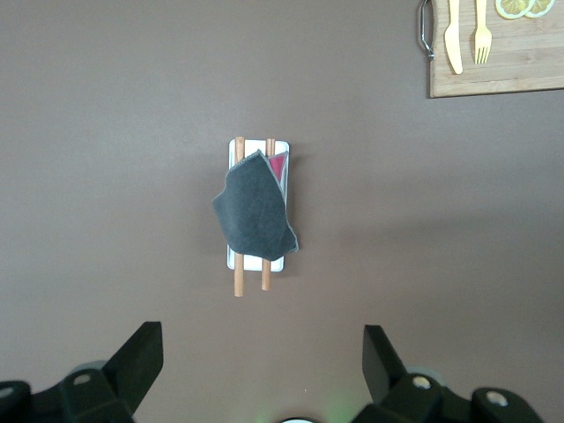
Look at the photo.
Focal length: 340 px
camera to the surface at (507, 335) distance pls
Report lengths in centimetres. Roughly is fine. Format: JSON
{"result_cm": 67}
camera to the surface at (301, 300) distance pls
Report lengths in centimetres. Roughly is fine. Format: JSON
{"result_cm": 66}
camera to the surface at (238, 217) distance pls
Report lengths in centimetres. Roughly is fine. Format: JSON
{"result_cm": 50}
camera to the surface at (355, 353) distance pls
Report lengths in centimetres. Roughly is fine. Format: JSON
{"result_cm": 68}
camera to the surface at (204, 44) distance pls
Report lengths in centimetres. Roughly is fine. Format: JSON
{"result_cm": 59}
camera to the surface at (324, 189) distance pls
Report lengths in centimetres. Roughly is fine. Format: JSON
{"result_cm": 63}
